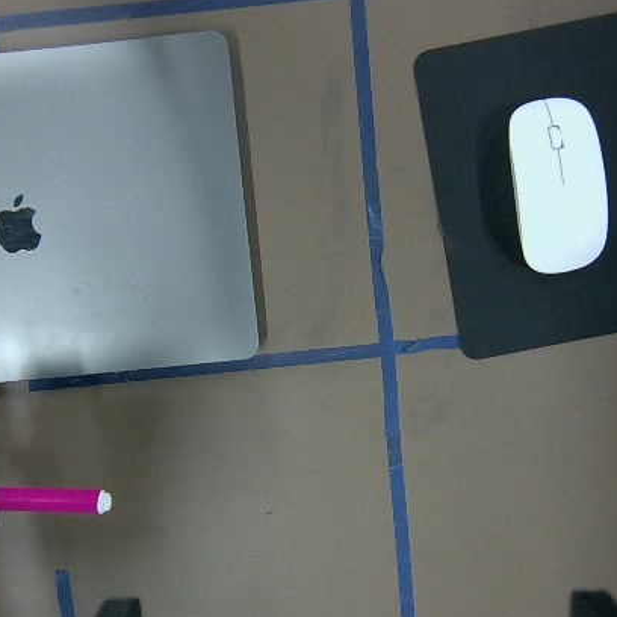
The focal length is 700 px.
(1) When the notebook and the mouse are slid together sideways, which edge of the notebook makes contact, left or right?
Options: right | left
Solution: right
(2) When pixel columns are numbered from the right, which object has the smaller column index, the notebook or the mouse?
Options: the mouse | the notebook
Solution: the mouse
